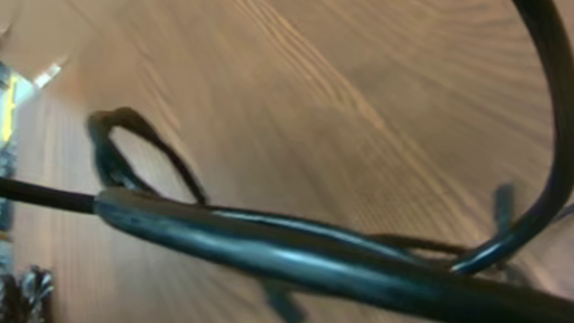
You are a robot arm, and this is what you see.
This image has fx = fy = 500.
3D distance between the spot at (334, 139) and the spot at (523, 258): 17 cm.
the spot at (25, 36) depth value: 77 cm.
spatial distance the spot at (57, 56) to the spot at (369, 84): 61 cm.
the spot at (415, 39) / the spot at (62, 155) distance: 47 cm.
camera-to-spot at (415, 39) distance: 42 cm.
larger camera distance the spot at (523, 258) or the spot at (57, 56): The spot at (57, 56).
depth at the spot at (334, 139): 42 cm.
the spot at (369, 84) depth from viewpoint: 43 cm.
